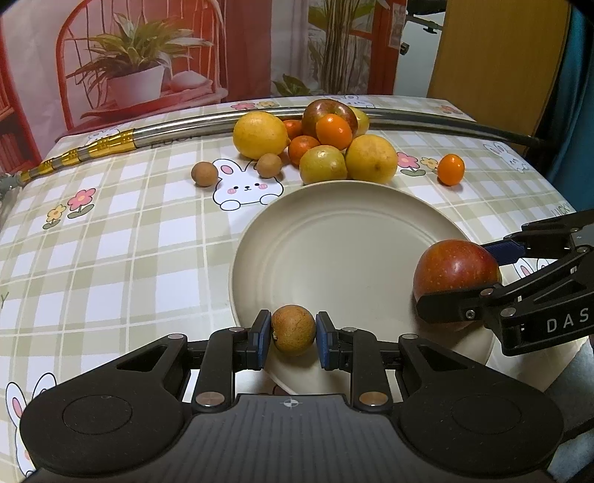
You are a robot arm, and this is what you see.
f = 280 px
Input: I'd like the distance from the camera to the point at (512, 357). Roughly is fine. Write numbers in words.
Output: sixteen centimetres
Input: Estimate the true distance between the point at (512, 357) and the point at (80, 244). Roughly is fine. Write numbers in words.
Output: forty-one centimetres
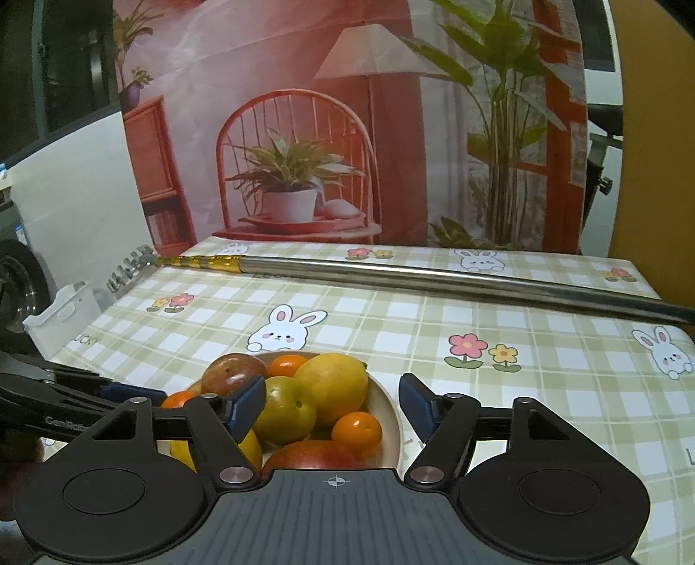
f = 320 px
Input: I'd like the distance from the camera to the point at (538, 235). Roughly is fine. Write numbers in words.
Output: sixty-three centimetres
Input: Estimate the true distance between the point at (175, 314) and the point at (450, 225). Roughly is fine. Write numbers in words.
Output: sixty centimetres
